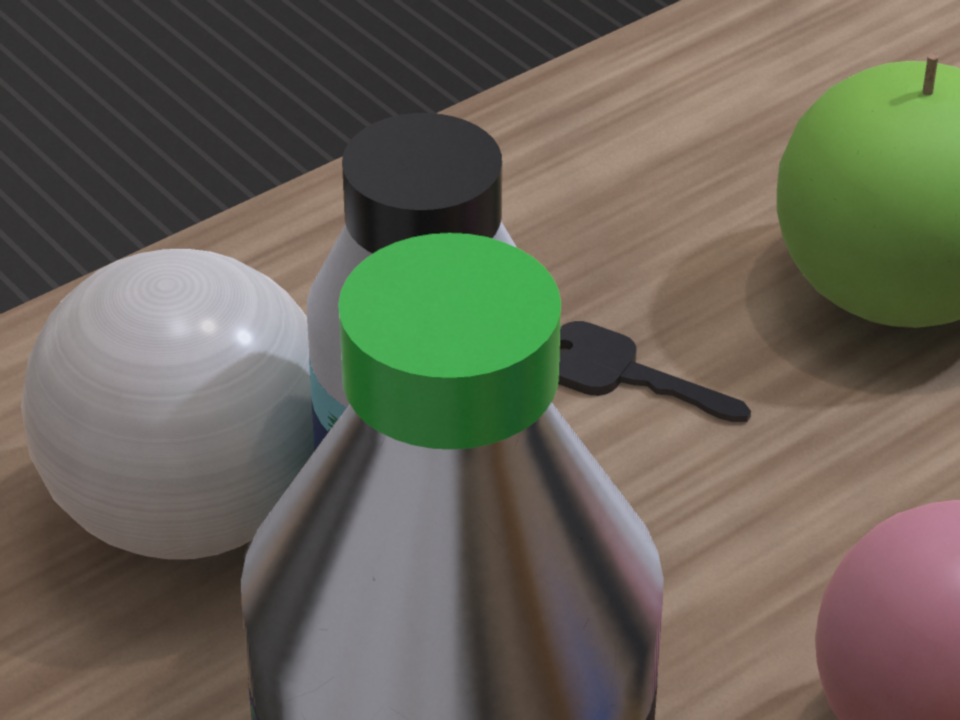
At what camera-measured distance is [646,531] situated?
1.226 feet

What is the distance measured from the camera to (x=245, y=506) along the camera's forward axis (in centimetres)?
51.1

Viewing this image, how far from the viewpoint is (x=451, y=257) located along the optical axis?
1.116ft

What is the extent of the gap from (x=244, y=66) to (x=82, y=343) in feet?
5.850

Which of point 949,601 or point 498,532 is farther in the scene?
point 949,601

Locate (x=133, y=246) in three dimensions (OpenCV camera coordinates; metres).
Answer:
(-0.290, -0.095, 2.069)

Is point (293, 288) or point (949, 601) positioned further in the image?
point (293, 288)

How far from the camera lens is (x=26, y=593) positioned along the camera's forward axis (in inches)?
21.09

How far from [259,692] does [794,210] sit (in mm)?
254

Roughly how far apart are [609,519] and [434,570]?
0.030 m

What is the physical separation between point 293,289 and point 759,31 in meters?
0.169

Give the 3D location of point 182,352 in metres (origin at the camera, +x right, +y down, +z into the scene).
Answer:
(-0.060, -0.002, 0.500)

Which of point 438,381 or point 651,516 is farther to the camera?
point 651,516

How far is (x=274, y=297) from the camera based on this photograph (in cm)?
52.0

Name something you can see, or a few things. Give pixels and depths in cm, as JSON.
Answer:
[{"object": "ball", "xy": [171, 402], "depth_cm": 49.8}]

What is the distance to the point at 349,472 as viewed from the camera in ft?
1.127

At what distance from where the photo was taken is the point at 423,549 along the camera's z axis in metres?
0.339

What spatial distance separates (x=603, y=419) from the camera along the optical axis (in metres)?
0.577
